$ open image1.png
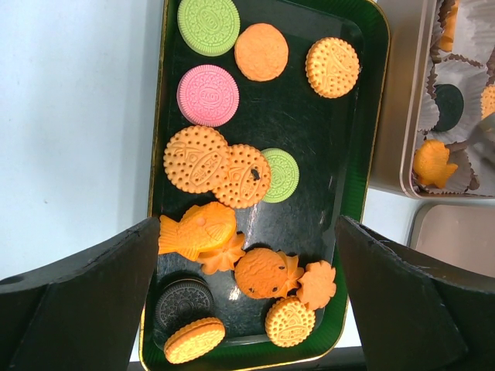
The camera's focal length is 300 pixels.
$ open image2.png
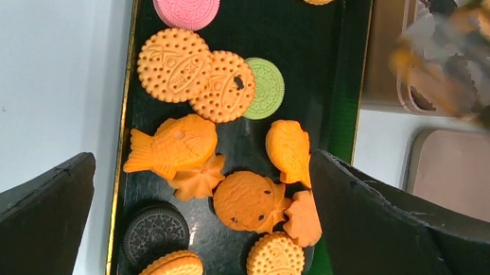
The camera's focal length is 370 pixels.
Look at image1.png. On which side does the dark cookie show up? Right
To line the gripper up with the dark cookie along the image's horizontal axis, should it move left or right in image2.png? Left
